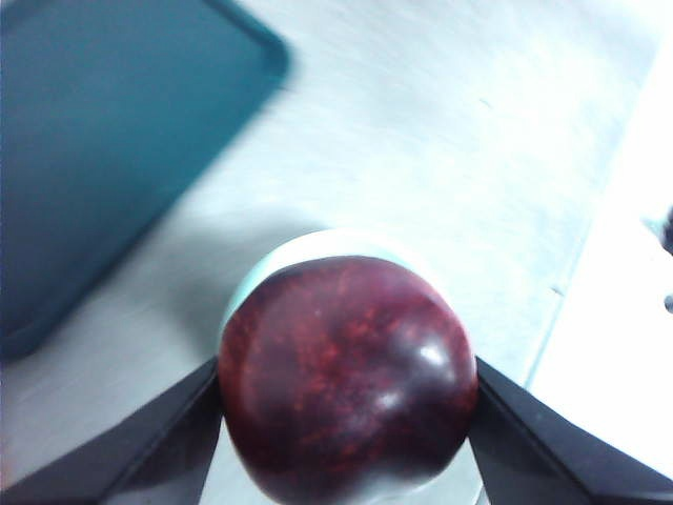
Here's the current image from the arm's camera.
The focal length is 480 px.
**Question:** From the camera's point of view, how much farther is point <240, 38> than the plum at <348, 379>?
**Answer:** Approx. 24.7 centimeters

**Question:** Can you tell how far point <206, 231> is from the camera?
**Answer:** Approx. 29.5 centimeters

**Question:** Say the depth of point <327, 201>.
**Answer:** Approx. 32.7 centimeters

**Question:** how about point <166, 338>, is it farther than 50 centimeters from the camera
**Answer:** No

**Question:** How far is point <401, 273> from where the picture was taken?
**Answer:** Approx. 11.1 centimeters

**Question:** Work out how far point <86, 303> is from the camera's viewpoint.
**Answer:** Approx. 26.3 centimeters

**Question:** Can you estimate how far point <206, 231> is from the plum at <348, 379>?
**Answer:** Approx. 22.4 centimeters

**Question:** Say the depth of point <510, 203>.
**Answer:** Approx. 37.4 centimeters

